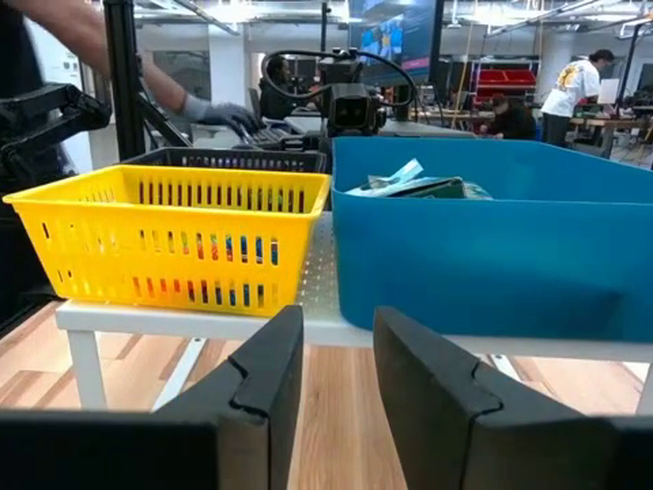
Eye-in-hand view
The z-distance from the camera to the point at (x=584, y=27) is 387.7 centimeters.
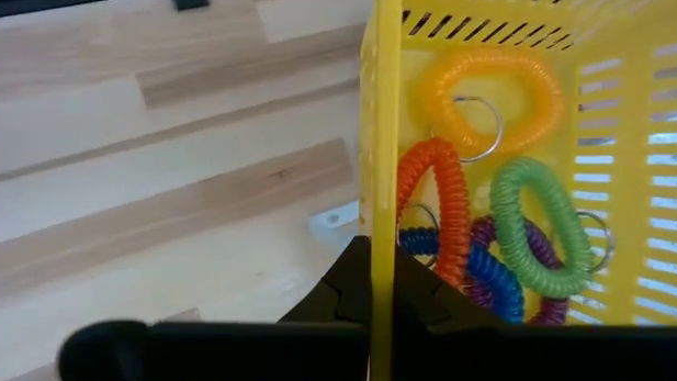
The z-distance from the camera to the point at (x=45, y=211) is 24.6 centimeters.
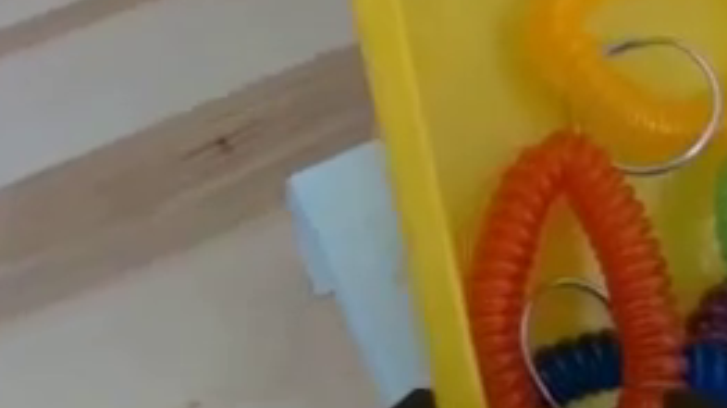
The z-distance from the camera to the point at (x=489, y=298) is 13.6 centimeters.
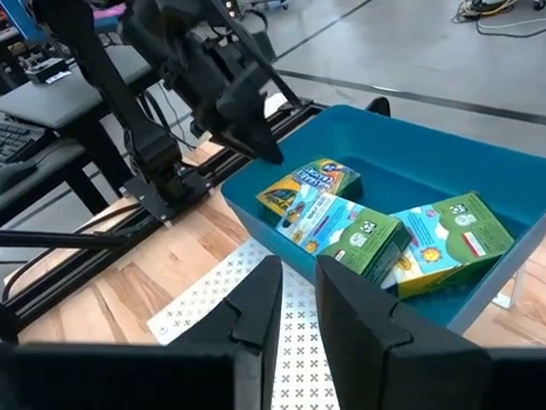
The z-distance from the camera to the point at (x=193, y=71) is 36.3 centimeters.
